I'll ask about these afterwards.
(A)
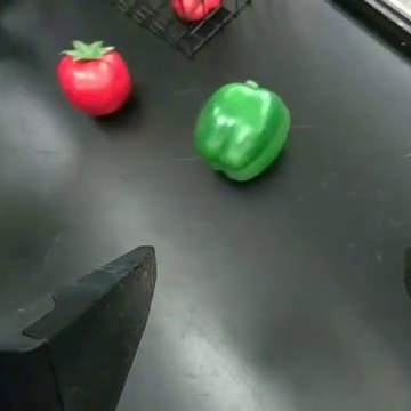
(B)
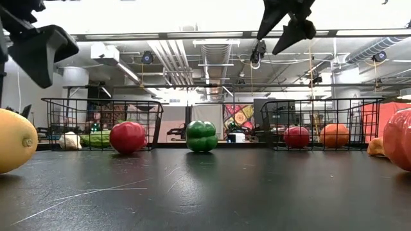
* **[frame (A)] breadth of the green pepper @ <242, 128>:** 0.081m
